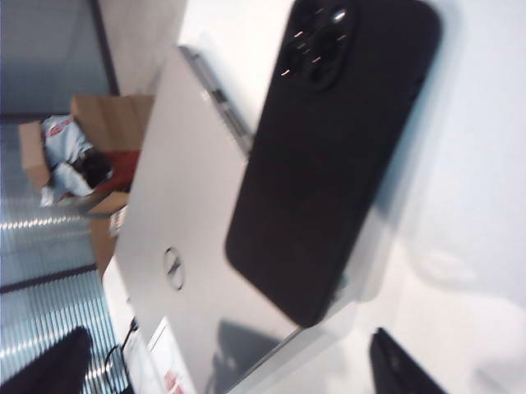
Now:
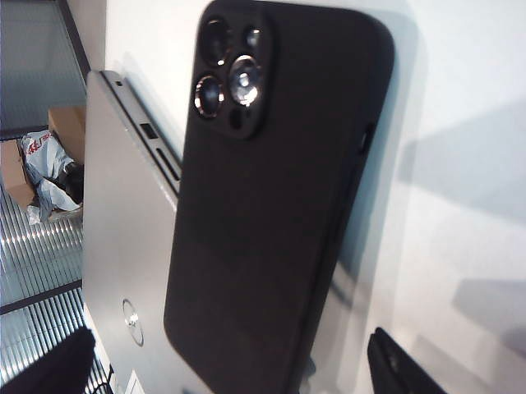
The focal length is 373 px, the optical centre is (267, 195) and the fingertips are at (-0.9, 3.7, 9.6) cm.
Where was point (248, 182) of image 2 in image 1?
[319, 124]
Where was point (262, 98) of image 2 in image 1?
[341, 58]
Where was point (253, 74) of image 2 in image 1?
[335, 42]
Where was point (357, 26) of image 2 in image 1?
[419, 8]
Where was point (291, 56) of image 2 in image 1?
[368, 29]
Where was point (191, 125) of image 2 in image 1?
[273, 81]
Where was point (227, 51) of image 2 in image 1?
[315, 25]
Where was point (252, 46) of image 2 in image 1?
[338, 21]
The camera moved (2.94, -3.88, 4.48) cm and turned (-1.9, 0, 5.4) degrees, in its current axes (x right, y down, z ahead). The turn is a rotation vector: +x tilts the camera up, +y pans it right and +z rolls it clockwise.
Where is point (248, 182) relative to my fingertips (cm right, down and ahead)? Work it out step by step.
In image 1: (319, 124)
Lens distortion: small
Corrected for the turn = (319, 124) rotated by (1.9, 0, -5.4) degrees = (312, 106)
Parallax in y = 106 - 182 = -76 px
Pixels from centre = 106 - 195 = -89 px
Depth = (focal length · move down - pixels from centre · move ahead) / parallax = (373 · (-3.88) - (-89) · 4.48) / (-76) = (-1447.24 - (-398.72)) / (-76) = -1048.52 / (-76) = 13.8 cm
Right of the camera = (x - centre x) · depth / focal length = (248 - 267) · 13.8 / 373 = -0.7 cm
Down from the camera = (y - centre y) · depth / focal length = (182 - 195) · 13.8 / 373 = -0.5 cm
Offset = (right, down, depth) - fingertips = (-0.7, -0.5, 13.8) - (-0.9, 3.7, 9.6) = (0.2, -4.2, 4.2) cm
If I closed now, would that point be between the fingertips? no
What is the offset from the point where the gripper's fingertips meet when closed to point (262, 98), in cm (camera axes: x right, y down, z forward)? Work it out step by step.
In image 1: (341, 58)
Lens distortion: small
Corrected for the turn = (341, 58) rotated by (1.9, 0, -5.4) degrees = (328, 37)
Parallax in x = 328 - 262 = 66 px
Pixels from centre = 328 - 267 = 61 px
Depth = (focal length · move right - pixels from centre · move ahead) / parallax = (373 · 2.94 - 61 · 4.48) / 66 = (1096.62 - 273.28) / 66 = 823.34 / 66 = 12.5 cm
Right of the camera = (x - centre x) · depth / focal length = (262 - 267) · 12.5 / 373 = -0.2 cm
Down from the camera = (y - centre y) · depth / focal length = (98 - 195) · 12.5 / 373 = -3.3 cm
Offset = (right, down, depth) - fingertips = (-0.2, -3.3, 12.5) - (-0.9, 3.7, 9.6) = (0.7, -7.0, 2.9) cm
If I closed now, would that point be between the fingertips? no
